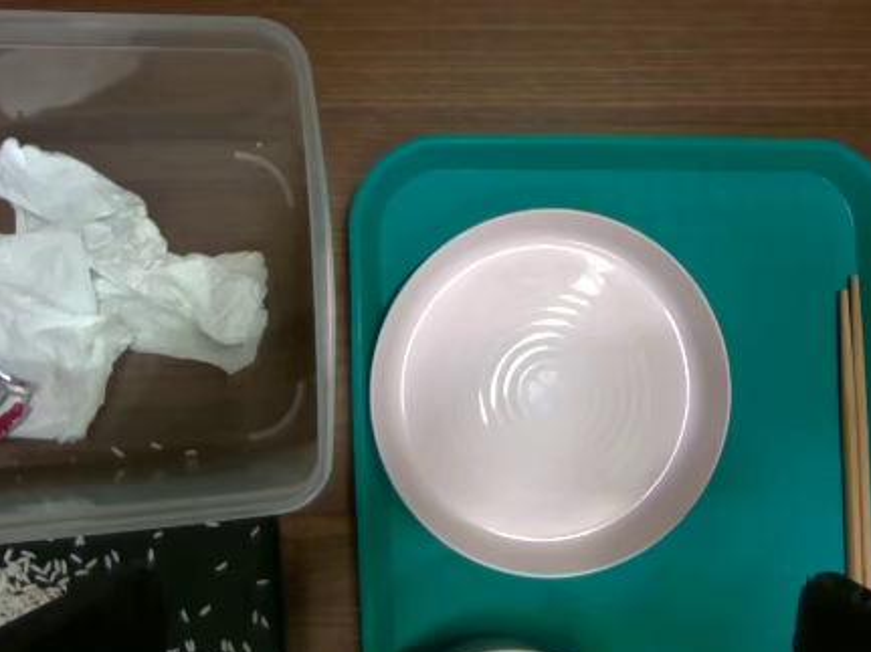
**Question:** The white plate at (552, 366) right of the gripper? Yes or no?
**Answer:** yes

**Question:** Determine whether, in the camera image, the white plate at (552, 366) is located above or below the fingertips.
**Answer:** above

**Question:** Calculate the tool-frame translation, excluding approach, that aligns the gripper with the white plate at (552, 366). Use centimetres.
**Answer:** right: 3.6cm, then down: 8.1cm

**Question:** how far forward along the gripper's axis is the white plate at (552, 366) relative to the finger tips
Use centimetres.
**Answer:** 24.2cm

